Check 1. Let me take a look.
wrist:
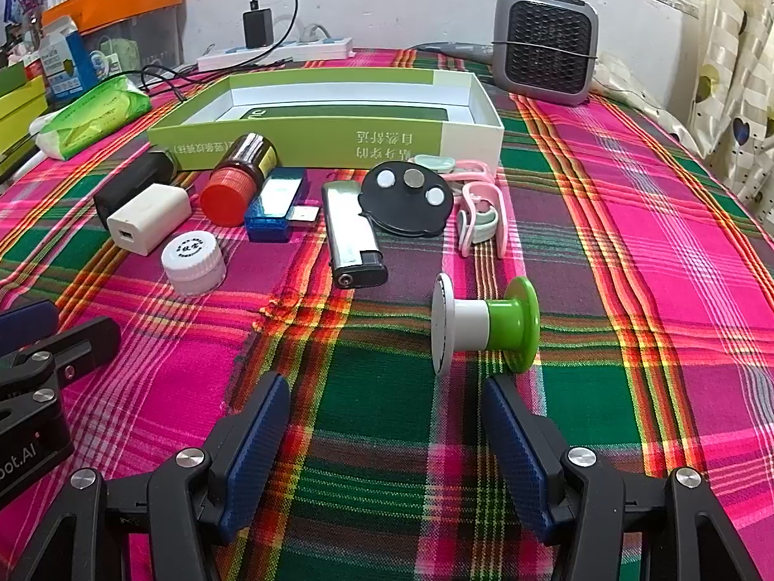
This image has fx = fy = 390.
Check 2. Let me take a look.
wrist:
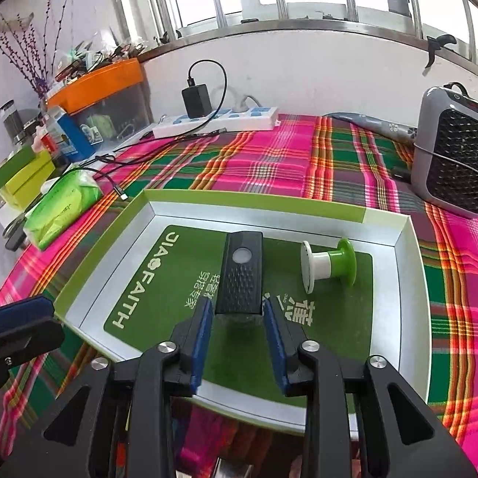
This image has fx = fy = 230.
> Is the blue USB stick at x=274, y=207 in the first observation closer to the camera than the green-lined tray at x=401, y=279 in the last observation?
no
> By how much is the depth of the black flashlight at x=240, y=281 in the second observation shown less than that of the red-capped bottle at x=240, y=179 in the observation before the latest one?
4.8 cm
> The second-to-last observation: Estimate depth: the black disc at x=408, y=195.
18.7 cm
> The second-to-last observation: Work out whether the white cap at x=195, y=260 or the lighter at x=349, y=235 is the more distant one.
the lighter
